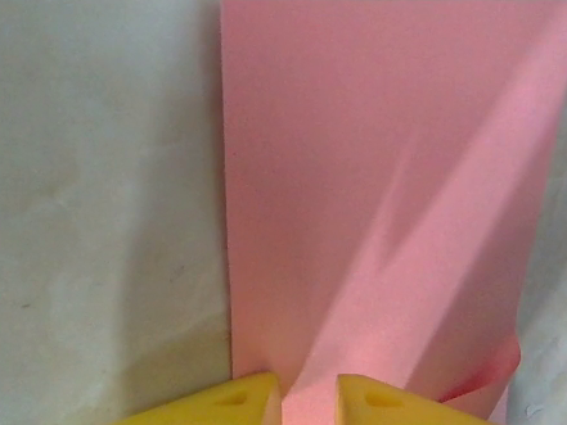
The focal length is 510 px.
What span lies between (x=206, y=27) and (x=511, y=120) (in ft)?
0.257

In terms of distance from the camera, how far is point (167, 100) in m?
0.066

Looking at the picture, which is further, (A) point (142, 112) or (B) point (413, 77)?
(B) point (413, 77)

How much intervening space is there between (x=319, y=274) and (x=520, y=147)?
0.064m

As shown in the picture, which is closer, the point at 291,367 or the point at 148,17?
the point at 148,17

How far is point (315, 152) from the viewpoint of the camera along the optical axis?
3.21 inches

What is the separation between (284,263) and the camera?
0.085 meters

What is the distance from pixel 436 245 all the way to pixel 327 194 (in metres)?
0.038

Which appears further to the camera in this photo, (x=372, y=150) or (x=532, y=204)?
(x=532, y=204)

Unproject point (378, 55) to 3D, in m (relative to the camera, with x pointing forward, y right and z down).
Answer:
(0.084, 0.016, -0.026)

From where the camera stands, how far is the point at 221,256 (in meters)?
0.078

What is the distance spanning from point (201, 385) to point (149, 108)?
46mm

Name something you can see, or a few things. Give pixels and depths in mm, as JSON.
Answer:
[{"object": "sheet", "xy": [400, 185], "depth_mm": 97}]

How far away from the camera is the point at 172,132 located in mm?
67

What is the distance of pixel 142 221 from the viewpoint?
2.69 inches

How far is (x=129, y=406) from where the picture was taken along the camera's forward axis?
7.6cm

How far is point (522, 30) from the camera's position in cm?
10.6

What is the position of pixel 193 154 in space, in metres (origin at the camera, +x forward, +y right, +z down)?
(0.070, -0.012, -0.008)
